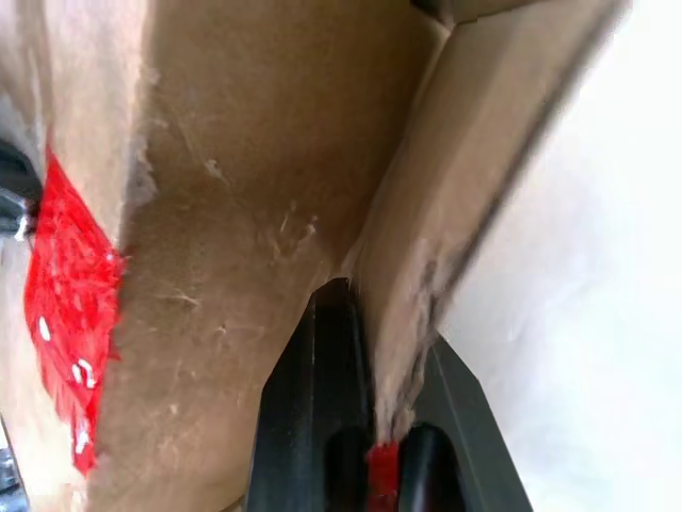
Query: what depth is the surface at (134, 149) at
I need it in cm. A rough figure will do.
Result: 6 cm
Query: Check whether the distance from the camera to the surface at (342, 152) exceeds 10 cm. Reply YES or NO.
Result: NO
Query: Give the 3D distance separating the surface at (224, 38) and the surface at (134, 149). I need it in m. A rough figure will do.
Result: 0.02 m
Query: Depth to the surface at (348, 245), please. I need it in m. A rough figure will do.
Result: 0.10 m
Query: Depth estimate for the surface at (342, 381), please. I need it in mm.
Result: 62 mm
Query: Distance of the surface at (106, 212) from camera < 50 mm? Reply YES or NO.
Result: NO
